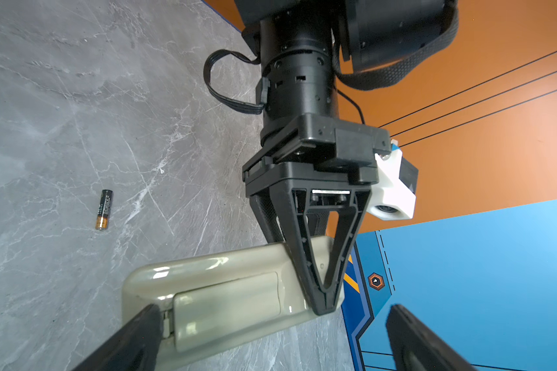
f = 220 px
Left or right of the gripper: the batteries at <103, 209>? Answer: My answer: left.
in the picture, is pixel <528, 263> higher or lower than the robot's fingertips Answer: In the picture, pixel <528, 263> appears higher than the robot's fingertips.
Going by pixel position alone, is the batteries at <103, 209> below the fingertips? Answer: No.
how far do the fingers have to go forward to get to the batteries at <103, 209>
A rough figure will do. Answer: About 16cm along the axis.
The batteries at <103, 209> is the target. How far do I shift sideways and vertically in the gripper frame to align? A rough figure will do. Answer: The gripper should go 20cm left and 5cm down.
